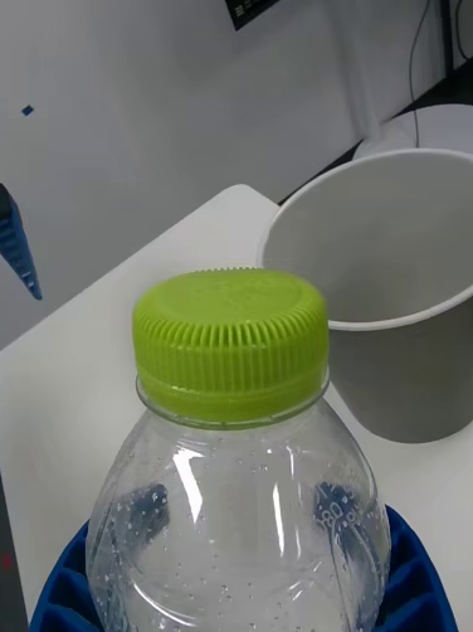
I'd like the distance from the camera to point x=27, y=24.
The camera is 1.39 metres from point x=27, y=24.
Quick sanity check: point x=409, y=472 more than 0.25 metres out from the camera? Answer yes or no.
yes
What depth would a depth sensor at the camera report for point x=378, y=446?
Somewhere near 0.52 metres.
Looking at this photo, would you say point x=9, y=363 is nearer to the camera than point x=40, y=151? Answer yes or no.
yes
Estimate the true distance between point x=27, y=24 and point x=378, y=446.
roughly 1.46 metres
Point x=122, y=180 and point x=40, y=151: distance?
~0.28 metres
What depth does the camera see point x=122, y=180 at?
Approximately 1.72 metres.
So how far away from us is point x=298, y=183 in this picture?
It's 2.14 metres away.
